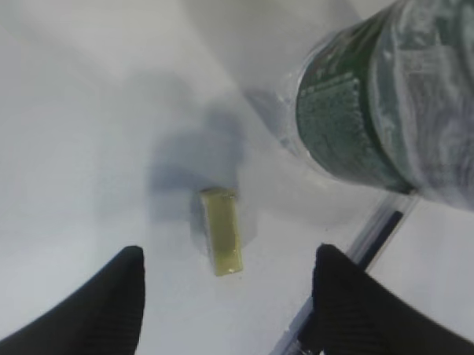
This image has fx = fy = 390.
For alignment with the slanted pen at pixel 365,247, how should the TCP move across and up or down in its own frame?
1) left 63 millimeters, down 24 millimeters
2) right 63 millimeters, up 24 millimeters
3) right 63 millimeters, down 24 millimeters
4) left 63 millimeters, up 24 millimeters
3)

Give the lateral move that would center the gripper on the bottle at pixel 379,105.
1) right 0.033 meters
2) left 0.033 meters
1)

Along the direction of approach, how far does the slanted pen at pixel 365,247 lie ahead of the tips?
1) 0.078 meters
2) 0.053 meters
2)

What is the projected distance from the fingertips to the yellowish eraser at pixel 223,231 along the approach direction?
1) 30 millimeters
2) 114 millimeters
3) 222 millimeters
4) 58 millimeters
1)

